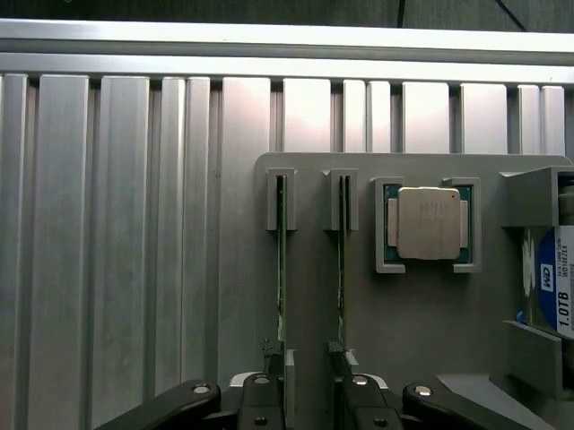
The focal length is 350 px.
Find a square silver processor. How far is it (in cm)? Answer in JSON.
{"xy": [429, 210], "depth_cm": 20.9}
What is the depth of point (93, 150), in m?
0.230
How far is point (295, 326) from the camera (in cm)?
21.9
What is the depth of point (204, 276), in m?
0.227
